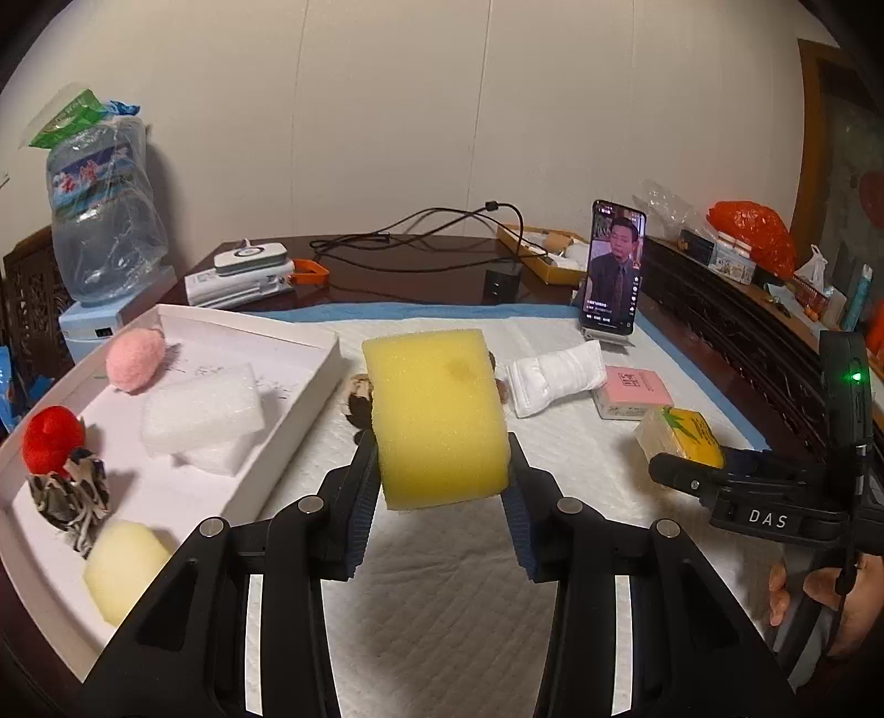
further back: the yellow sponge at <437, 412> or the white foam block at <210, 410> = the white foam block
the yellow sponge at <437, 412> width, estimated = 4.1 cm
